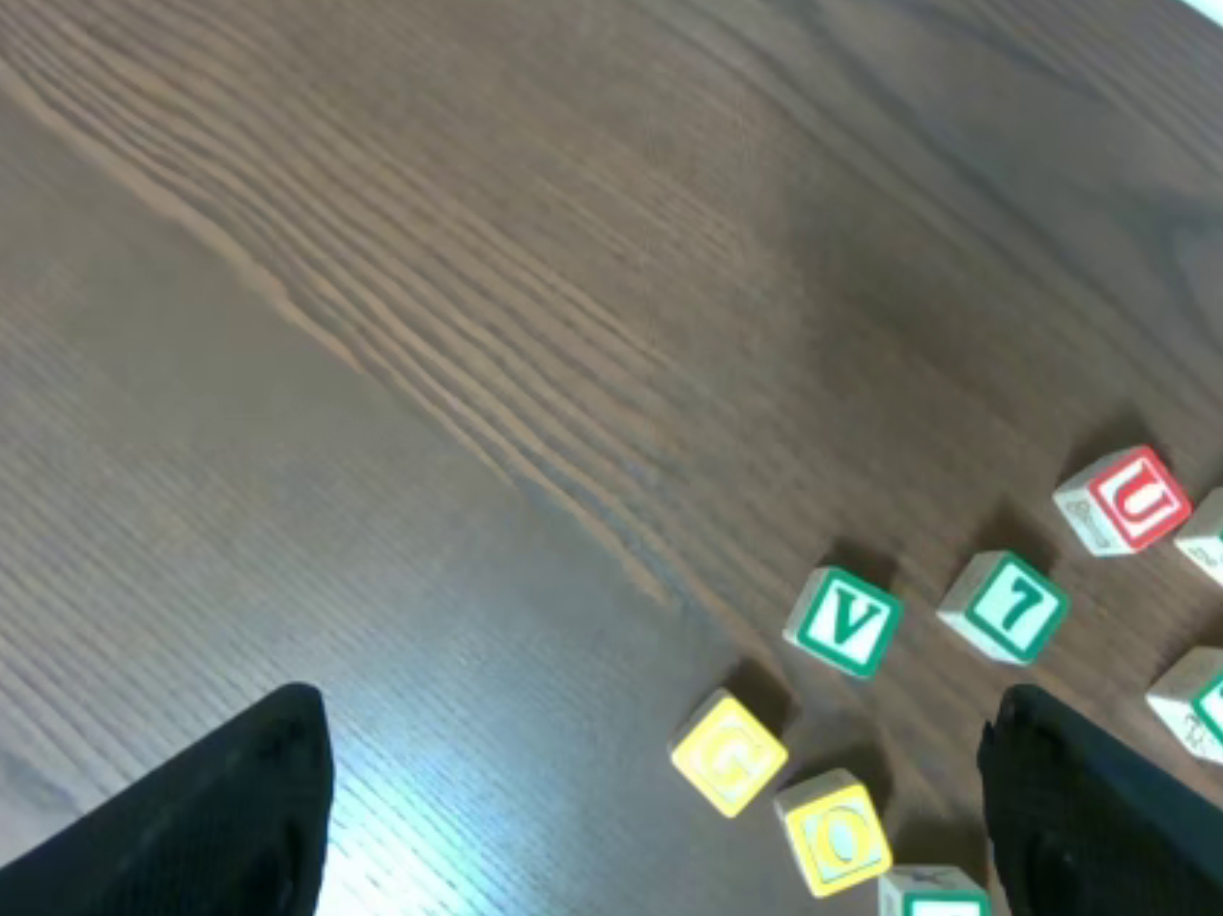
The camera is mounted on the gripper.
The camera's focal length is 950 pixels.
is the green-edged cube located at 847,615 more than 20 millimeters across yes
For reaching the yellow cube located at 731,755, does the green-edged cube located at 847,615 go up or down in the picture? down
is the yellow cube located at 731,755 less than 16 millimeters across no
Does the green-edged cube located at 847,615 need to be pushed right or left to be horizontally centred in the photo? left
